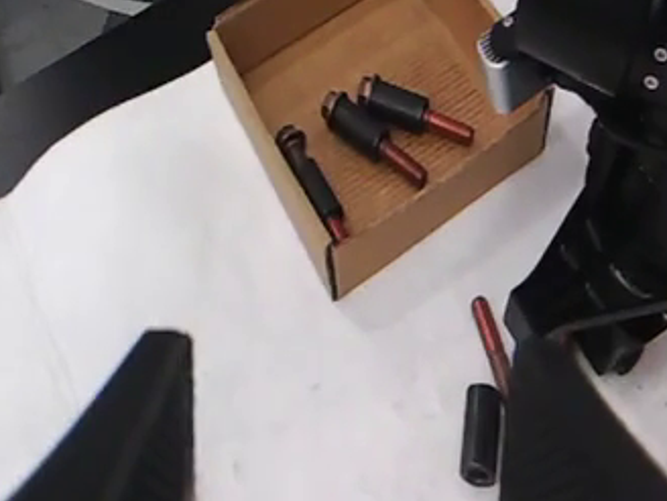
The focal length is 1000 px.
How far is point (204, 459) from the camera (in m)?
0.454
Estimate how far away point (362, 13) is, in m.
0.611
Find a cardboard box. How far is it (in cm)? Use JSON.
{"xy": [383, 3], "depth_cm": 61.5}
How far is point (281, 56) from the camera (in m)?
0.600
